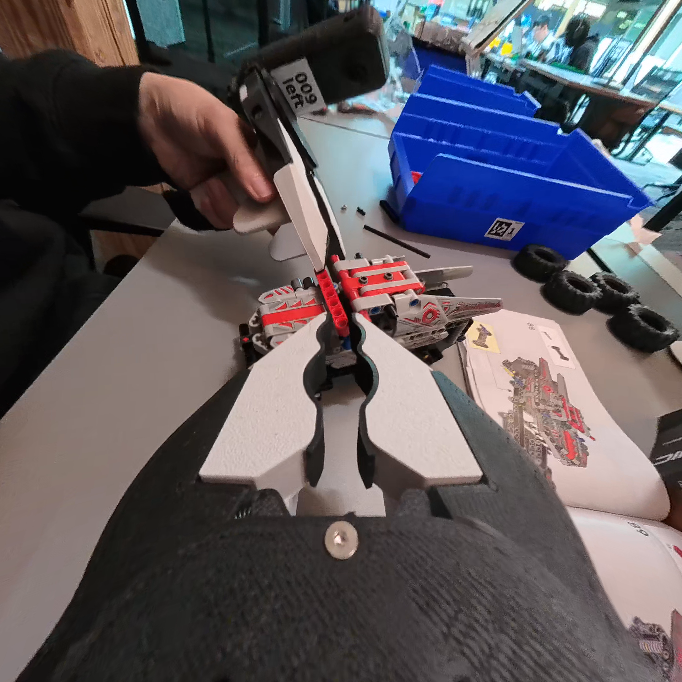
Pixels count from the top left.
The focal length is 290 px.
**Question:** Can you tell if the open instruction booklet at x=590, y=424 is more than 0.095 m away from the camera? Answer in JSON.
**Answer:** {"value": true}

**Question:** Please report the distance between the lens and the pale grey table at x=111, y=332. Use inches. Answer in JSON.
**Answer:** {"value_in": 8.5}

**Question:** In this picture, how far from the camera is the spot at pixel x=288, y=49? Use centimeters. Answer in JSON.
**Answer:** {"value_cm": 20.1}

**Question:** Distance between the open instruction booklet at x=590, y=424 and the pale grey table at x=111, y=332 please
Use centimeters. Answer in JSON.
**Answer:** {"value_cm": 38.5}

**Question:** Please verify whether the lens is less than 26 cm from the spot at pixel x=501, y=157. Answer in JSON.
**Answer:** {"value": false}

